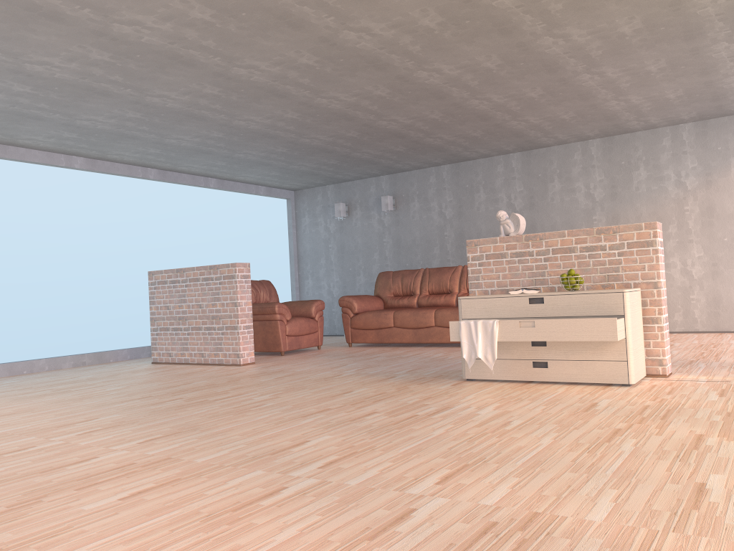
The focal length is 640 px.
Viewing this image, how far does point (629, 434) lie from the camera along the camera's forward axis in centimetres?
278

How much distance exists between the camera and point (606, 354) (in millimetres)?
4059

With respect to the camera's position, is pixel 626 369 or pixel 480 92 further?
pixel 480 92

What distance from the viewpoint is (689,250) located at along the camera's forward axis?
748 cm

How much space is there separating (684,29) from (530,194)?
3.97 m

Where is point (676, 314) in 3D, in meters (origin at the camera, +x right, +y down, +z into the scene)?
(3.68, 0.47, 7.57)

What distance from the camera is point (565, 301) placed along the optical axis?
4.20 m

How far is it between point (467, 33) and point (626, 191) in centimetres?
425

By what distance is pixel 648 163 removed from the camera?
25.3 feet

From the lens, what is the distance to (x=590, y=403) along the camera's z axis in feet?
11.6

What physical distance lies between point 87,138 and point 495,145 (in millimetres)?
4818

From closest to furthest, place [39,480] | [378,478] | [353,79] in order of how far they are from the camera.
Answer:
[378,478] → [39,480] → [353,79]

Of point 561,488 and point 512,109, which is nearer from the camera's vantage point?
point 561,488

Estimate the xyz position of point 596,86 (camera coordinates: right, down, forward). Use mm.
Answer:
(2126, -1748, 5884)

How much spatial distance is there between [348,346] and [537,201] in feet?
10.4

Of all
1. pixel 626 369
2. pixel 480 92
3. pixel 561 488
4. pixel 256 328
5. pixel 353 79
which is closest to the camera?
pixel 561 488

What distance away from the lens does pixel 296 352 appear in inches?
304

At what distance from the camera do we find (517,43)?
4729mm

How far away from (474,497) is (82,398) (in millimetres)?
3689

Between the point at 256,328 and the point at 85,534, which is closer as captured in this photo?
the point at 85,534

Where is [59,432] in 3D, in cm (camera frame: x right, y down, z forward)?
(-170, 87, 352)

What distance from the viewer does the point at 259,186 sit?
10.1 meters

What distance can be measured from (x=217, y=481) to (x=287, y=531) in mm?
636
